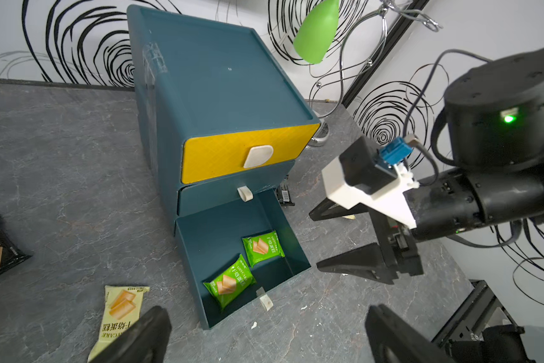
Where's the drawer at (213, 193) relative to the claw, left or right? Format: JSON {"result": "left"}
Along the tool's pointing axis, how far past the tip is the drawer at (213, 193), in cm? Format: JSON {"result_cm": 19.7}
